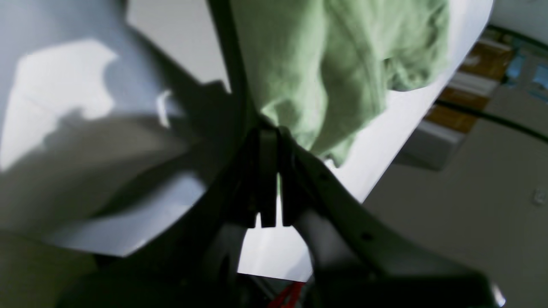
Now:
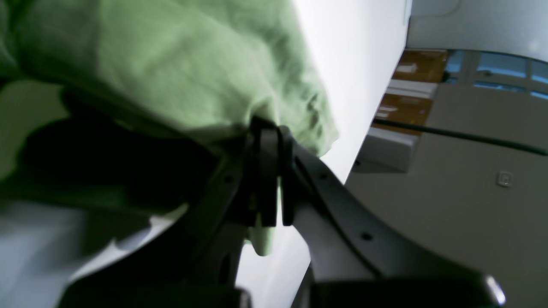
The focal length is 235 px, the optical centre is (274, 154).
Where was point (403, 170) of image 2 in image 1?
[438, 169]
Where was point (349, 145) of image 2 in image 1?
[418, 107]
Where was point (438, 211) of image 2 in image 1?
[467, 216]
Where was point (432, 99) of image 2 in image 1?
[488, 98]
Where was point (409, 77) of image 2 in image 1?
[471, 69]
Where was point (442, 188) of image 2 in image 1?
[477, 194]
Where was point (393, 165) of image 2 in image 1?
[428, 161]
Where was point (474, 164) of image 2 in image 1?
[519, 176]
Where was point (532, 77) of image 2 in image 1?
out of view
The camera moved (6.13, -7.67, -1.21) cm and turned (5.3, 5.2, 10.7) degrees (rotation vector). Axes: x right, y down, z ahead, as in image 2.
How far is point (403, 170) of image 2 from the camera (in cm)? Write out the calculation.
In image 1: (438, 169)
Lens distortion: small
With the camera's turn undone = (438, 169) rotated by (-5.3, -5.2, -10.7) degrees = (411, 162)
Parallax in x = 411 - 403 = 8 px, too small to triangulate
Estimated depth ≈ 194.4 cm
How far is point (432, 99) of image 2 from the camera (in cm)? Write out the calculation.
In image 1: (488, 98)
Lens distortion: small
With the camera's turn undone = (488, 98) rotated by (-5.3, -5.2, -10.7) degrees = (437, 90)
Parallax in y = 90 - 99 = -9 px, too small to triangulate
Estimated depth ≈ 209.3 cm
